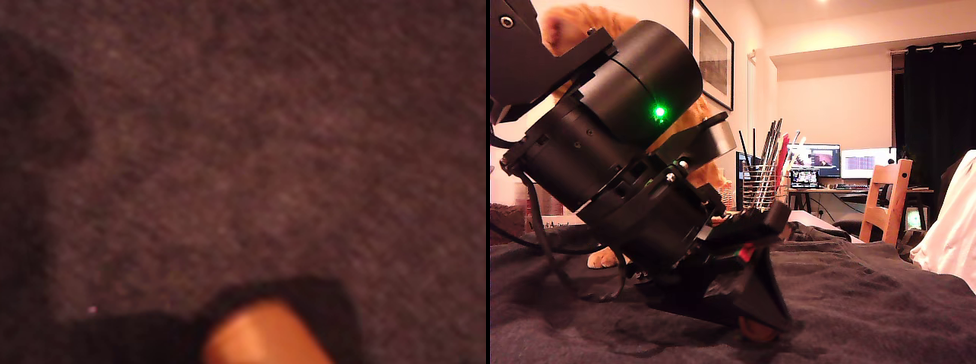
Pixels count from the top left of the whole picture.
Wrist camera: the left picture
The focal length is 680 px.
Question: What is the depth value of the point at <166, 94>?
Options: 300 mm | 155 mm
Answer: 155 mm

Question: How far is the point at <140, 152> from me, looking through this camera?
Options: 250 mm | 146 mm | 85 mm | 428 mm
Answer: 146 mm

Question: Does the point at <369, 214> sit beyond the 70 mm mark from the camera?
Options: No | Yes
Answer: Yes

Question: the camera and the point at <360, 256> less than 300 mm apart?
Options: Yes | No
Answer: Yes

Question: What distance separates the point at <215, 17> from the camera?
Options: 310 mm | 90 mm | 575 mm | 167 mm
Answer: 167 mm

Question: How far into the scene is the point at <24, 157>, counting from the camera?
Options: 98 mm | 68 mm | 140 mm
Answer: 140 mm

